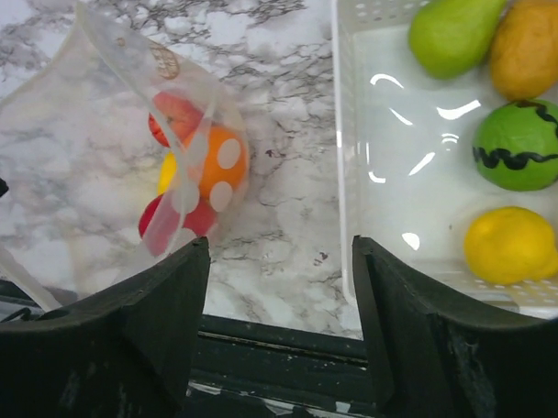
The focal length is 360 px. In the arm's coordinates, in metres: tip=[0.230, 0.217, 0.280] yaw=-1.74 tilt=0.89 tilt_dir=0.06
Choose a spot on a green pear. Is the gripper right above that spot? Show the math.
Green pear: at (453, 27)
Spot straight below the gripper: (347, 220)
Error right in the picture: about 0.094 m
Error up in the picture: about 0.165 m
Picture right, in the arm's axes = (cos(yaw), sin(yaw)) = (cos(-1.74), sin(-1.74)) = (-0.168, -0.986)
Picture up, in the arm's axes = (-sin(yaw), cos(yaw)) = (0.986, -0.168)
Move = error right * picture right + error up * picture up = 0.094 * (-0.168, -0.986) + 0.165 * (0.986, -0.168) = (0.147, -0.120) m
New position = tip + move = (0.230, 0.217) + (0.147, -0.120) = (0.377, 0.097) m
Distance to move = sqrt(0.147^2 + (-0.120)^2) = 0.190 m
Lined up (within 0.02 m)? 0.190 >= 0.02, so no
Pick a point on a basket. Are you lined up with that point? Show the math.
Basket: at (413, 191)
Spot straight below the gripper: (347, 220)
Error right in the picture: about 0.059 m
Error up in the picture: about 0.026 m
Picture right, in the arm's axes = (cos(yaw), sin(yaw)) = (cos(-1.74), sin(-1.74)) = (-0.168, -0.986)
Picture up, in the arm's axes = (-sin(yaw), cos(yaw)) = (0.986, -0.168)
Move = error right * picture right + error up * picture up = 0.059 * (-0.168, -0.986) + 0.026 * (0.986, -0.168) = (0.016, -0.063) m
New position = tip + move = (0.230, 0.217) + (0.016, -0.063) = (0.246, 0.154) m
Distance to move = sqrt(0.016^2 + (-0.063)^2) = 0.065 m
Lined up (within 0.02 m)? 0.065 >= 0.02, so no
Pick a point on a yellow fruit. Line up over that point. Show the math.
Yellow fruit: at (510, 248)
Spot straight below the gripper: (347, 220)
Error right in the picture: about 0.137 m
Error up in the picture: about -0.025 m
Picture right, in the arm's axes = (cos(yaw), sin(yaw)) = (cos(-1.74), sin(-1.74)) = (-0.168, -0.986)
Picture up, in the arm's axes = (-sin(yaw), cos(yaw)) = (0.986, -0.168)
Move = error right * picture right + error up * picture up = 0.137 * (-0.168, -0.986) + (-0.025) * (0.986, -0.168) = (-0.048, -0.131) m
New position = tip + move = (0.230, 0.217) + (-0.048, -0.131) = (0.182, 0.086) m
Distance to move = sqrt((-0.048)^2 + (-0.131)^2) = 0.140 m
Lined up already (within 0.02 m)? 0.140 >= 0.02, so no
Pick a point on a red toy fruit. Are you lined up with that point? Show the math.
Red toy fruit: at (184, 117)
Spot straight below the gripper: (347, 220)
Error right in the picture: about -0.118 m
Error up in the picture: about 0.086 m
Picture right, in the arm's axes = (cos(yaw), sin(yaw)) = (cos(-1.74), sin(-1.74)) = (-0.168, -0.986)
Picture up, in the arm's axes = (-sin(yaw), cos(yaw)) = (0.986, -0.168)
Move = error right * picture right + error up * picture up = -0.118 * (-0.168, -0.986) + 0.086 * (0.986, -0.168) = (0.105, 0.102) m
New position = tip + move = (0.230, 0.217) + (0.105, 0.102) = (0.335, 0.319) m
Distance to move = sqrt(0.105^2 + 0.102^2) = 0.146 m
Lined up (within 0.02 m)? 0.146 >= 0.02, so no
